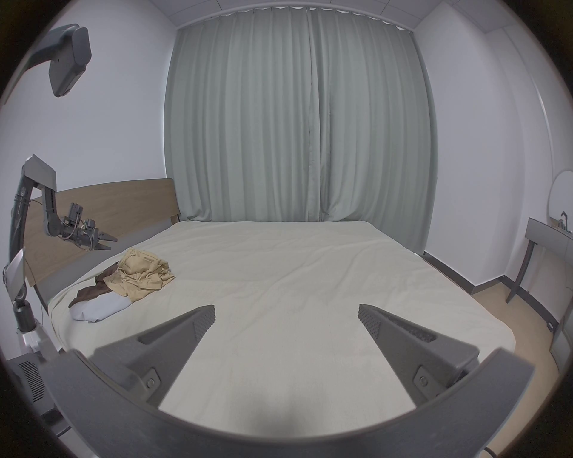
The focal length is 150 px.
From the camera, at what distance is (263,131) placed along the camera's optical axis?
125.4 cm

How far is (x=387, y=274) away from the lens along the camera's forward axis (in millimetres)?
585

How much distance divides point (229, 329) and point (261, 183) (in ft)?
4.098

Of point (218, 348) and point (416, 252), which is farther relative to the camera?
point (416, 252)

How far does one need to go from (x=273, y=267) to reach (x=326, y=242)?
16.36 inches

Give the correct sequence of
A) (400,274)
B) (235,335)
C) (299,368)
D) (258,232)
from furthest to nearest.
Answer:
(258,232) → (400,274) → (235,335) → (299,368)

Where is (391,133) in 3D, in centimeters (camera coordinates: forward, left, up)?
(113.9, -99.9, 91.0)

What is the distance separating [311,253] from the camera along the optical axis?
0.821 m

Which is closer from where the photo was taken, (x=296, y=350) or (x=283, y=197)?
(x=296, y=350)

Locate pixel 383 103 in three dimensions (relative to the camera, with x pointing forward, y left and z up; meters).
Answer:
(1.045, -0.917, 1.185)

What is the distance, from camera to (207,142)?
4.121 feet

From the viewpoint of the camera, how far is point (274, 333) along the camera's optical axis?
36.3cm

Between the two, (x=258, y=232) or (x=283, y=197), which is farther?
(x=283, y=197)

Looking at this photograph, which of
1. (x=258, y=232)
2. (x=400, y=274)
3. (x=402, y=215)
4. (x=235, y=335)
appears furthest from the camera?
(x=402, y=215)

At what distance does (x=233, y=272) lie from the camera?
25.24 inches

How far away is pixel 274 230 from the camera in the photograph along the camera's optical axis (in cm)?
121.2

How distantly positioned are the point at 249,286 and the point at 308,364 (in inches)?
13.54

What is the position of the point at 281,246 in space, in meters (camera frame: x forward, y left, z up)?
(0.918, 0.026, -0.101)

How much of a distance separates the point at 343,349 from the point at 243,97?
5.967ft

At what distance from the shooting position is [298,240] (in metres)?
0.994

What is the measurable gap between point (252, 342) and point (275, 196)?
123.5 centimetres

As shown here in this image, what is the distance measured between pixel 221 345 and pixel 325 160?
4.629ft

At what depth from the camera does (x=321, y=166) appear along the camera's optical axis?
129.4 centimetres
